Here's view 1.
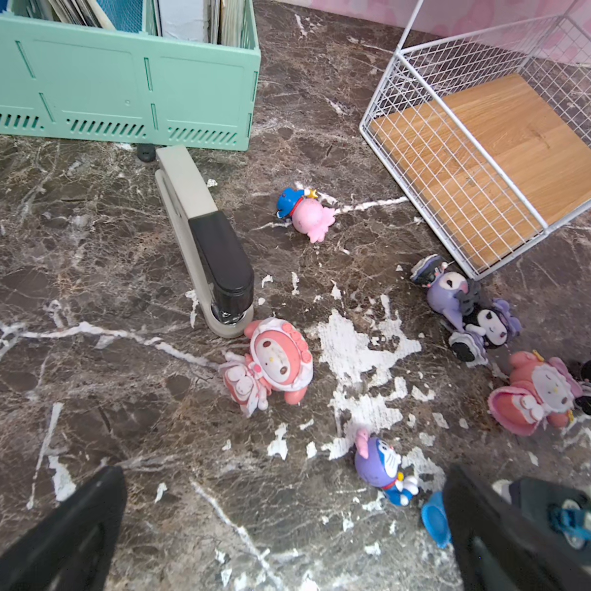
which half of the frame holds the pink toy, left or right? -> Right
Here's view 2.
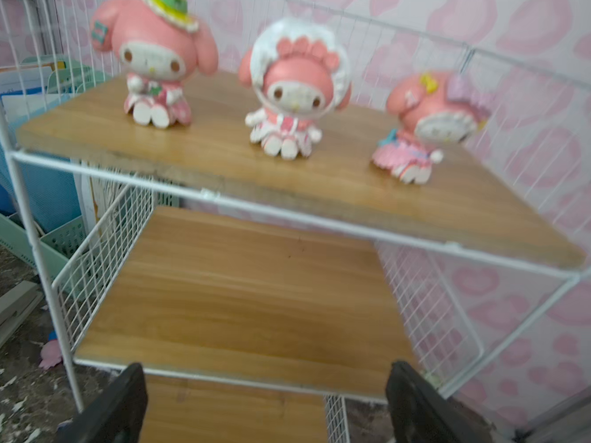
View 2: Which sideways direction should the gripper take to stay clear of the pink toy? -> Left
